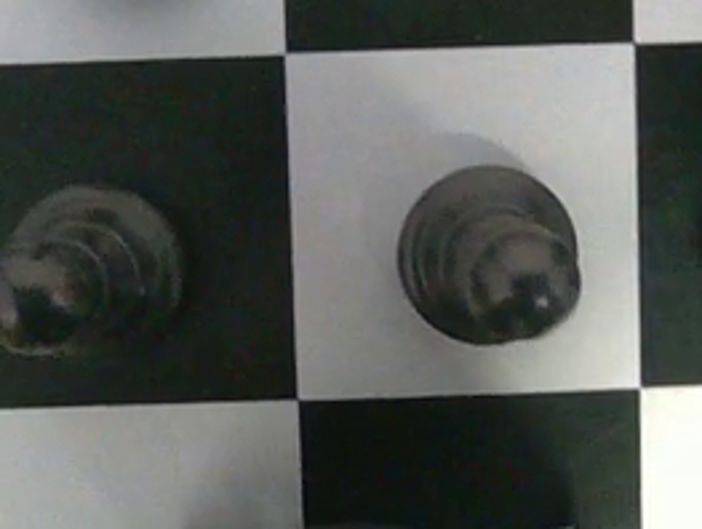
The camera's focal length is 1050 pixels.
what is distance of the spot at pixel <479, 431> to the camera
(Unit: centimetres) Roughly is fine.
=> The depth is 10 cm.
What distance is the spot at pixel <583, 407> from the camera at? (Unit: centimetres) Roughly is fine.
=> Around 10 cm.
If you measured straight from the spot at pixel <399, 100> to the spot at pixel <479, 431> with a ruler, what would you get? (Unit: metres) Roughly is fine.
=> About 0.03 m, straight-line.
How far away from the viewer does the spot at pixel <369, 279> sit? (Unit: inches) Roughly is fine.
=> 4 in, roughly.
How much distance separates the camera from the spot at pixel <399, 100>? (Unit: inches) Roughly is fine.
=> About 4 in.
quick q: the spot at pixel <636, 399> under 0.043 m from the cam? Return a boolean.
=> False
